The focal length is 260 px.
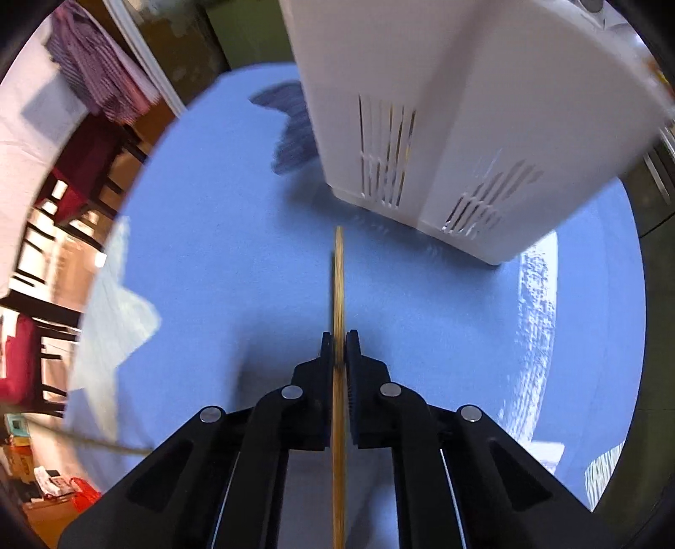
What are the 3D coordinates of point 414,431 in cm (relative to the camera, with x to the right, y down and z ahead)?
(2.2, 4.2, 6.1)

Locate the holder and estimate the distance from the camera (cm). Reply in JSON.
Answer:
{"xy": [464, 106], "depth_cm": 6.3}

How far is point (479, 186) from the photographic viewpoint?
0.096 metres

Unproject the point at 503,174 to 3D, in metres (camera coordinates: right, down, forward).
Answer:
(0.066, -0.041, 0.081)

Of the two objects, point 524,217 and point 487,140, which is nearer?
point 487,140

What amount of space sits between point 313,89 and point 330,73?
1.4 centimetres

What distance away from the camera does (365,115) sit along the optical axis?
0.296 feet

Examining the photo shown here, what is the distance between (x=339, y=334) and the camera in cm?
14.4

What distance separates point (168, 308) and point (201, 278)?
3.9 cm

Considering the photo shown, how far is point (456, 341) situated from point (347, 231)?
10.1 cm

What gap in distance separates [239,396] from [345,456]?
7.7 cm

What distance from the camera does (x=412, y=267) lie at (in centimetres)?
16.1

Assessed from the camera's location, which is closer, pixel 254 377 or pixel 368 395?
pixel 368 395

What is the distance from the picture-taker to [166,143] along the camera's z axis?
23.4 centimetres

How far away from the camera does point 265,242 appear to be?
0.177 m

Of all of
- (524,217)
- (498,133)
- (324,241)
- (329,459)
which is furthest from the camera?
(324,241)

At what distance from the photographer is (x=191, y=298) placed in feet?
0.560

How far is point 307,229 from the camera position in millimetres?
176
